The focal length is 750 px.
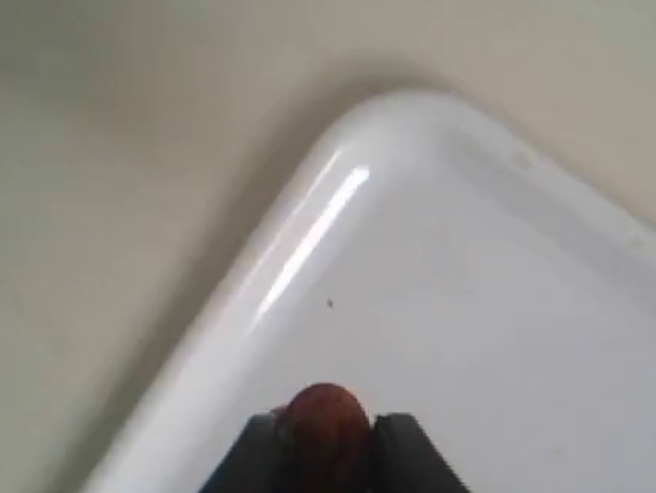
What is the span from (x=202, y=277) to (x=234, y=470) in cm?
13.7

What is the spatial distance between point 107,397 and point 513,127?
0.490 feet

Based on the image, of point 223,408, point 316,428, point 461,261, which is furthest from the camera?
point 223,408

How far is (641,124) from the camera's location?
186 mm

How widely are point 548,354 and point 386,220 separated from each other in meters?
0.06

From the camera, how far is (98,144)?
24.9 cm

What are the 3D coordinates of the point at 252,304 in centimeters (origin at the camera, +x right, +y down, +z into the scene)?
(-2.2, 1.7, 21.8)

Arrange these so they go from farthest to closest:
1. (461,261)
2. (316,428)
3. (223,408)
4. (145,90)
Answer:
(145,90) > (223,408) > (461,261) > (316,428)

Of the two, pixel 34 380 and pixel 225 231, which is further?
pixel 34 380

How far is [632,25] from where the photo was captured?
7.43 inches

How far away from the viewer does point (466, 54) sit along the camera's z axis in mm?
204

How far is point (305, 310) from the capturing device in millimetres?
214

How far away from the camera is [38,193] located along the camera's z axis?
10.13 inches

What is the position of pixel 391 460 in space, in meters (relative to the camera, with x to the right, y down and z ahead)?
(0.008, 0.028, 0.099)

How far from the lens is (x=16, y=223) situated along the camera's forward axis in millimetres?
260

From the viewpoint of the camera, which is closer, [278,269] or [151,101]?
[278,269]

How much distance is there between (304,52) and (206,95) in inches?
1.36

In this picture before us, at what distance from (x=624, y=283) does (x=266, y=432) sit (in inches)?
4.35

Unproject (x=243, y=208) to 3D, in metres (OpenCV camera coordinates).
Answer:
(-0.025, -0.011, 0.225)

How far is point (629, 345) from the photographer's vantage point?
0.18m

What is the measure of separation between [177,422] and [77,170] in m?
0.09

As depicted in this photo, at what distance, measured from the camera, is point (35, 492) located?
0.820 ft

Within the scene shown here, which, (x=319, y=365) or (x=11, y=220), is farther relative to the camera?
(x=11, y=220)
